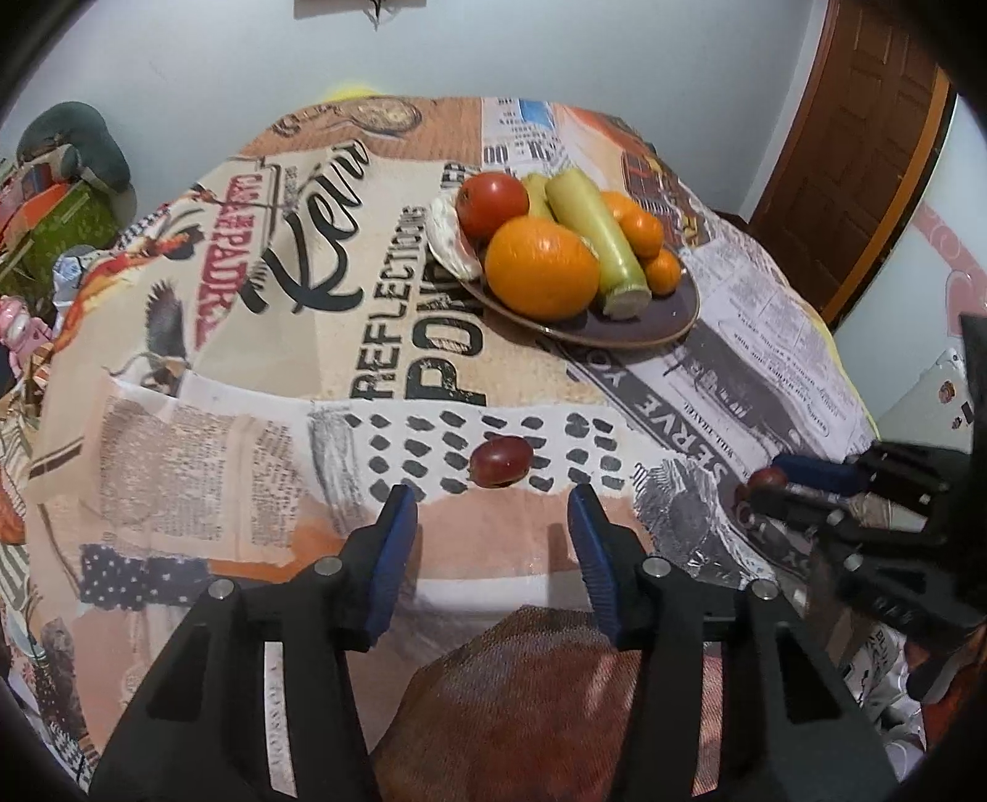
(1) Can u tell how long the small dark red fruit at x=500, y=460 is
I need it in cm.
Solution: 2.9 cm
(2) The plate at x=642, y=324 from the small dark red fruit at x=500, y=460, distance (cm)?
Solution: 14.5 cm
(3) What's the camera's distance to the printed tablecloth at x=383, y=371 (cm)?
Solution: 19.3 cm
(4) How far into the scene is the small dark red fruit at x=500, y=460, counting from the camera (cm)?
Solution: 15.8 cm
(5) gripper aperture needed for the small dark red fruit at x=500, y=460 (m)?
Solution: 0.021 m
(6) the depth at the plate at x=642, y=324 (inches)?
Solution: 9.3 in
